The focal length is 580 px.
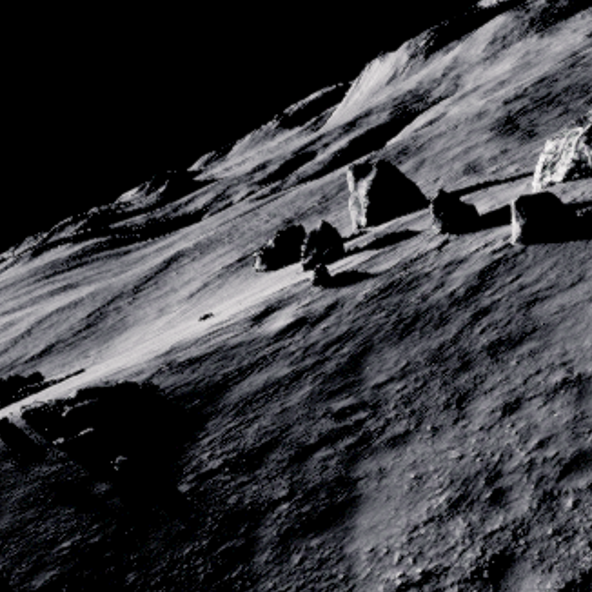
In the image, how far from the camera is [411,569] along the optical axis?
7502mm

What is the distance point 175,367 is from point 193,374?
1.16 meters

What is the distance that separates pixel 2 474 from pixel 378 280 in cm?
1208

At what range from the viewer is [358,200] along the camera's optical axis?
45.4 metres

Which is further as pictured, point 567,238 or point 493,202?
point 493,202

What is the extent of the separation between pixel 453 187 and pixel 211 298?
21.5 m

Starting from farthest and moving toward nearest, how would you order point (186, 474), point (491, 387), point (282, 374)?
point (282, 374) → point (186, 474) → point (491, 387)

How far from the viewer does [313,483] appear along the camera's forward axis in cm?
1012

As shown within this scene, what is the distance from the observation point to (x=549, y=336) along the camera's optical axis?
457 inches

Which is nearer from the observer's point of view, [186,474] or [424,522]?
[424,522]

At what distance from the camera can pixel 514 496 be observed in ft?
26.1

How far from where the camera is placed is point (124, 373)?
63.7ft

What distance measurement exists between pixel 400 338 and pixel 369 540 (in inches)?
263

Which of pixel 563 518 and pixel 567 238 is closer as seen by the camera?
pixel 563 518

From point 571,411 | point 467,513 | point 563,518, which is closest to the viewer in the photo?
point 563,518

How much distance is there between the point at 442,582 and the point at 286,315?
1326cm

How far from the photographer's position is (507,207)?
71.9 ft

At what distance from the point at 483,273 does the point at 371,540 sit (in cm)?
968

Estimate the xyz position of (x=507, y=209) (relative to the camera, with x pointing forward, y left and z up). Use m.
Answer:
(21.64, -7.72, 3.02)

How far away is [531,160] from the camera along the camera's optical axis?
45.0m

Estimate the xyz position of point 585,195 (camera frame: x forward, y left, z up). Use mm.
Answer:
(19443, -9518, 3207)

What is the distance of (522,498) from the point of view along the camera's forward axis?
25.9 ft

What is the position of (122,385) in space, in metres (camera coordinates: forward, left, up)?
(16.93, 4.97, -2.65)
